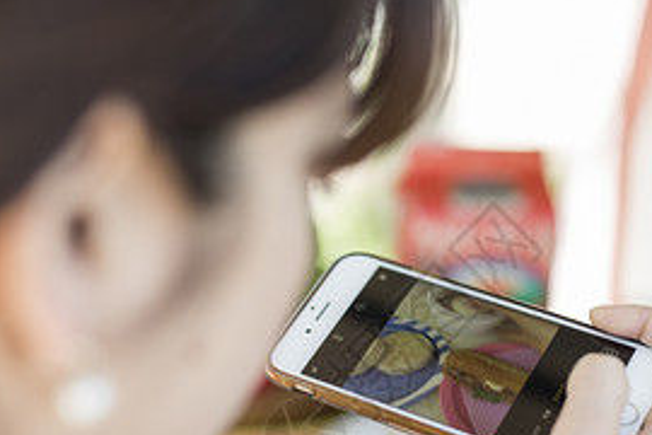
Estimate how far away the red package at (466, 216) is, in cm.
91.4
